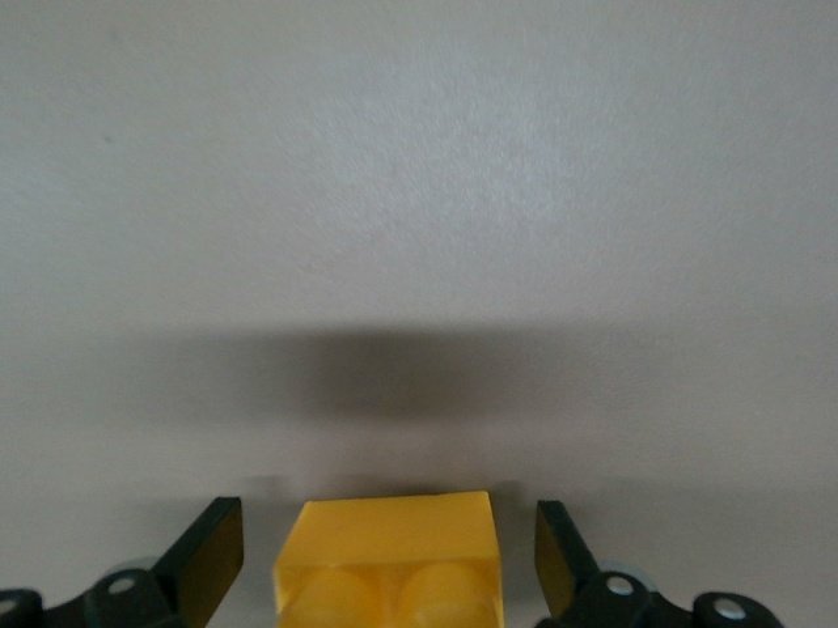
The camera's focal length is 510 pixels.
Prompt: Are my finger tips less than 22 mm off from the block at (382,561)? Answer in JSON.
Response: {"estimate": false}

